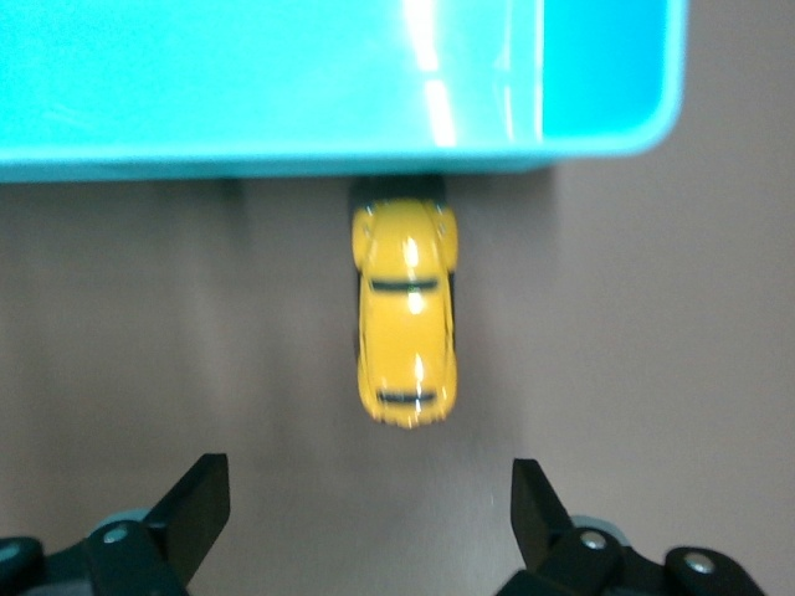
1. Is the tool tip left of the yellow beetle car? (Y/N)
Y.
2. For alignment with the teal bin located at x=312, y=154, how should the TCP move across and up or down in its own frame, in cm? Roughly is fine. Use a full sentence.
The in-plane displacement between the gripper axis and the teal bin amounts to 2 cm left and 11 cm up.
3. Which vertical way does the arm shift, in its camera's picture, to aim straight at the yellow beetle car? Use a full sentence.
In image space, the end effector points at the yellow beetle car after moving up.
4. how far in front of the tool tip is the yellow beetle car, along the approach
Measure in cm. Roughly is fine. Use a full sentence.
The forward offset of the yellow beetle car from the gripper's fingertips along the gripper's axis is 5 cm.
5. What depth does the camera see the teal bin at, in cm? Roughly is fine. Use a full sentence.
Measured from the camera, the teal bin is 14 cm away.
